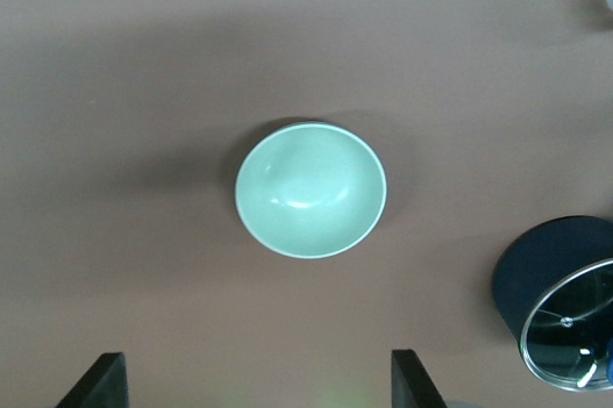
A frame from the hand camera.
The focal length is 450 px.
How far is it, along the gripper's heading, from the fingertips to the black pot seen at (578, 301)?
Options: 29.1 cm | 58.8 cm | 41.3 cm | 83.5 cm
29.1 cm
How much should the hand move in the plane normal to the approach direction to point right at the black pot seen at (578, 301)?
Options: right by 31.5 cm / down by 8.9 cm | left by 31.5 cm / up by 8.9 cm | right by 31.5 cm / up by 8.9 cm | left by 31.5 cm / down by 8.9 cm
right by 31.5 cm / down by 8.9 cm
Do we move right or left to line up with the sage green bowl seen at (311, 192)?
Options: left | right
right
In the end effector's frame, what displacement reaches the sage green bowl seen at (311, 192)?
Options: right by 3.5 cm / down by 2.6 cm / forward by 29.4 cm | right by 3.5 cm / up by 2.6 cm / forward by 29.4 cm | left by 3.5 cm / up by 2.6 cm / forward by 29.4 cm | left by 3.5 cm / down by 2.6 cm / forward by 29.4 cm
right by 3.5 cm / up by 2.6 cm / forward by 29.4 cm
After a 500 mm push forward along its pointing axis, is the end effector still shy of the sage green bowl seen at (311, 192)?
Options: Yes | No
No
